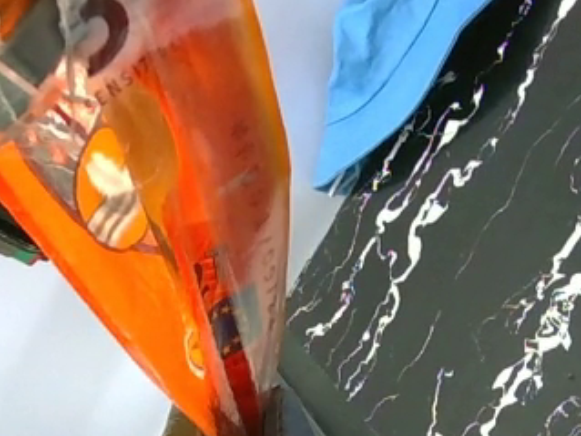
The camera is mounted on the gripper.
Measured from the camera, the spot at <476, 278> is 44.9 cm away.
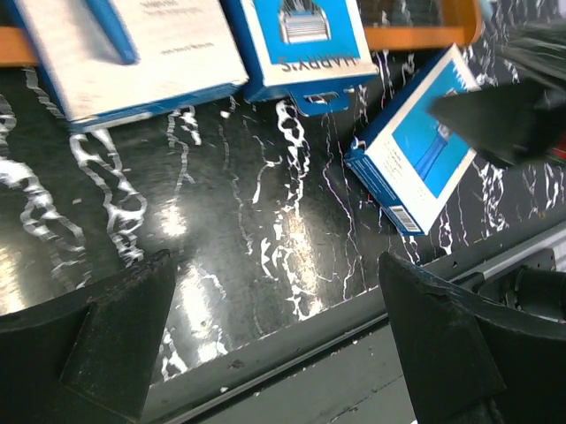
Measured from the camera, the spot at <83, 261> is 24.0 cm away.
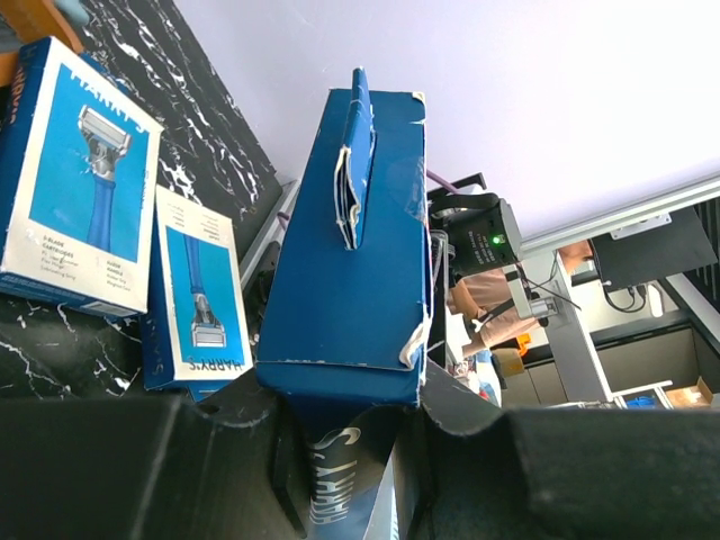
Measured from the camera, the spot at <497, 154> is 77.4 cm away.
